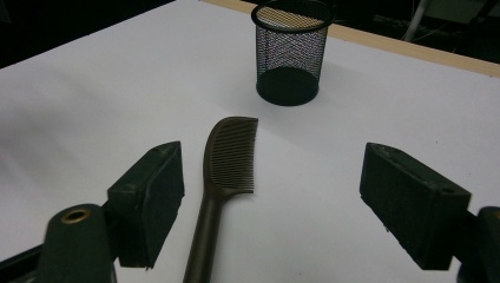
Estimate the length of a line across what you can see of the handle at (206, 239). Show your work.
True size ≈ 1.7 cm
Endpoints: (194, 237), (216, 242)
Size in pixels = √((216 - 194)² + (242 - 237)²) = 23 px
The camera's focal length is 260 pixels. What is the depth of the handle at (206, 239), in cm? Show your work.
Depth = focal length × true size / size in pixels = 260 × 1.7 / 23 = 19.2 cm
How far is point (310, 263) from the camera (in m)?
0.194
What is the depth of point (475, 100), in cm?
31.2
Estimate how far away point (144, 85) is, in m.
0.363
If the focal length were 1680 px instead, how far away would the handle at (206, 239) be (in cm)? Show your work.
Depth = focal length × true size / size in pixels = 1680 × 1.7 / 23 = 124.2 cm
